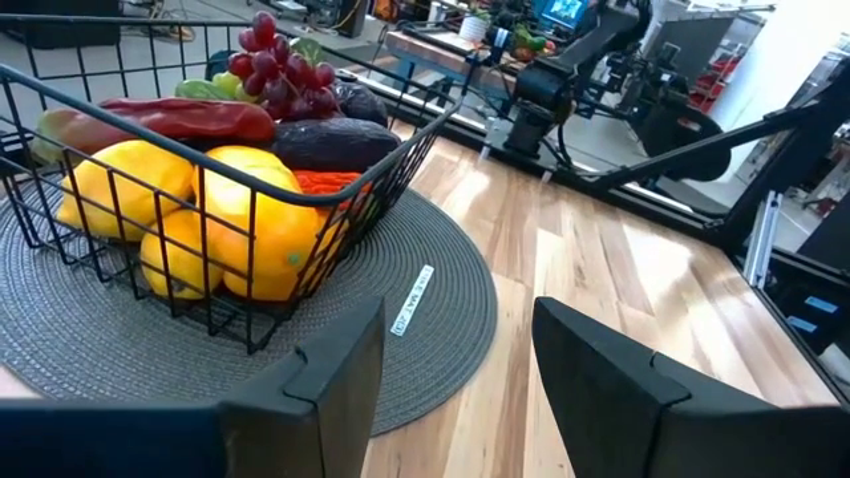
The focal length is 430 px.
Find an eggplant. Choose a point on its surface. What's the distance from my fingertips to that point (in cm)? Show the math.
Where the fingertips would meet: at (467, 318), depth ≈ 11.0 cm
Eggplant: at (340, 145), depth ≈ 30.3 cm
Forward = object depth - fingertip depth = 30.3 - 11.0 = 19.3 cm
Right of the fingertips ≈ -7.2 cm
Down from the fingertips ≈ -8.8 cm
Distance = sqrt(forward^2 + right^2 + down^2) = sqrt(19.3^2 + (-7.2)^2 + (-8.8)^2) = 22.4 cm
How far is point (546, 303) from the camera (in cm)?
10.1
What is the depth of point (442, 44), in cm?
181.1
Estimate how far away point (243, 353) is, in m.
0.247
